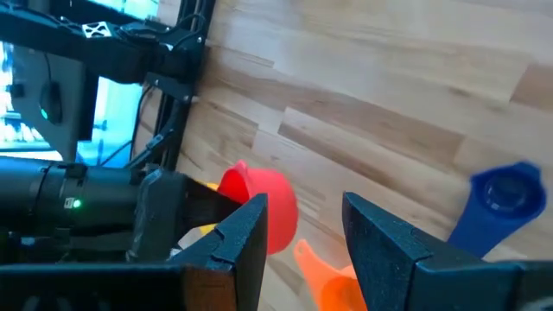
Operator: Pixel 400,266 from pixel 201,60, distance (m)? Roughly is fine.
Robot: 0.54 m.
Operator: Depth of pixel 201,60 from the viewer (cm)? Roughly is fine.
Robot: 53 cm.
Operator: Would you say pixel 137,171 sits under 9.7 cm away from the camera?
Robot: No.
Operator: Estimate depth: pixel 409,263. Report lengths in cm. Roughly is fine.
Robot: 6 cm.
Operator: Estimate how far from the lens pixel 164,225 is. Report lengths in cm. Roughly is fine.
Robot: 16 cm.
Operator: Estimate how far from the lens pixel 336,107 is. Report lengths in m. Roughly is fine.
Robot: 0.38 m.
